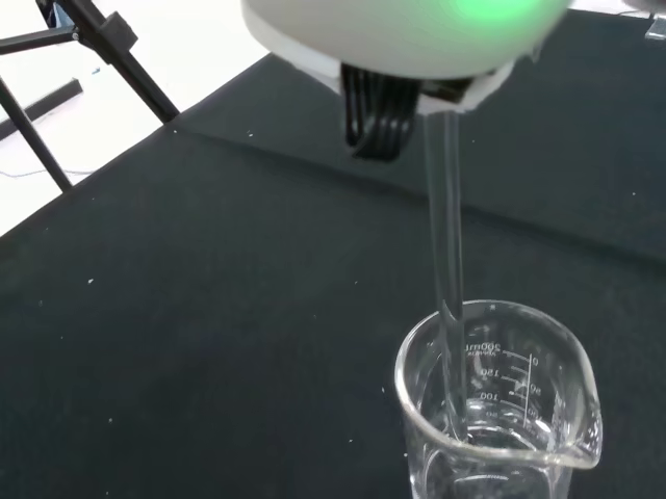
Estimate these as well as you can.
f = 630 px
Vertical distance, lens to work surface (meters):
0.285
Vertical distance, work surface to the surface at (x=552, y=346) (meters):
0.089
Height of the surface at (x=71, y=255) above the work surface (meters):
0.000
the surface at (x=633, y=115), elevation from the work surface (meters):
0.000
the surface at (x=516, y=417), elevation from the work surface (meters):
0.034
